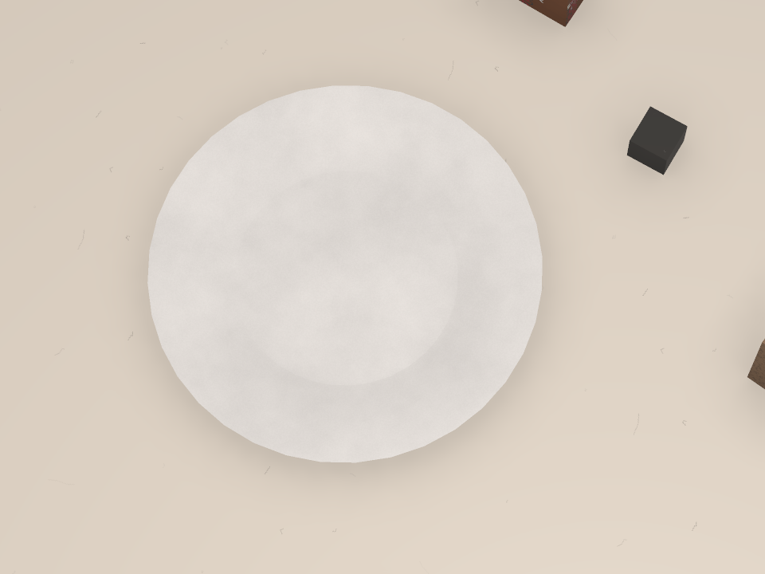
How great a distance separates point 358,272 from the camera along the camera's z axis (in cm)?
140.2

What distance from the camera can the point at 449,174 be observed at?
1.410 metres

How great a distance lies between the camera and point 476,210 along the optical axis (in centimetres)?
140.3

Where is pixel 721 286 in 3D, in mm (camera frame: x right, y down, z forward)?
(192, 0, 1397)

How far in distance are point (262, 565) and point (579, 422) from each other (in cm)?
19.3

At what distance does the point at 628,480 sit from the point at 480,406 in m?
0.092

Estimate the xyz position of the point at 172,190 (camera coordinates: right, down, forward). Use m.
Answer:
(-0.120, -0.055, 1.406)

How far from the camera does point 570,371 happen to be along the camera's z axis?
1.385 meters

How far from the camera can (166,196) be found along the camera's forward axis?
1.405m

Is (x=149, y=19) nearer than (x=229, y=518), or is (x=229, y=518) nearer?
(x=229, y=518)

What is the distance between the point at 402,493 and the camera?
1.368m

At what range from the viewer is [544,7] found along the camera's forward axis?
1.438 meters

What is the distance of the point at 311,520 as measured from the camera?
1.365 m

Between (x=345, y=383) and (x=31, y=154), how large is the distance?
0.231 metres

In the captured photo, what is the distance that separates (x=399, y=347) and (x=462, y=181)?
10.3 cm
